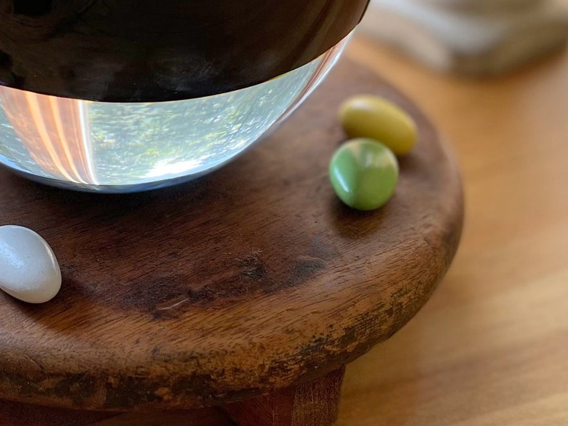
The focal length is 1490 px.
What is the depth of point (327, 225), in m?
0.378
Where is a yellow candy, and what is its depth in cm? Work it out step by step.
Position in the image: (379, 123)
Edge pixels: (342, 105), (416, 140)
Size in the image = sqrt((416 - 342)^2 + (140 - 105)^2) = 82 px
Physical size: about 2.3 cm
Distance = focal length * physical size / size in the image = 1490 * 2.3 / 82 = 41.8 cm
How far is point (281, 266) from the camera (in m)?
0.362
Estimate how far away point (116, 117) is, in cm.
34.1
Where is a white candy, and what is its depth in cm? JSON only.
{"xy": [20, 263], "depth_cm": 35.2}
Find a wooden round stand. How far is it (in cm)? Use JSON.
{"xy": [126, 263], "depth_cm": 36.3}
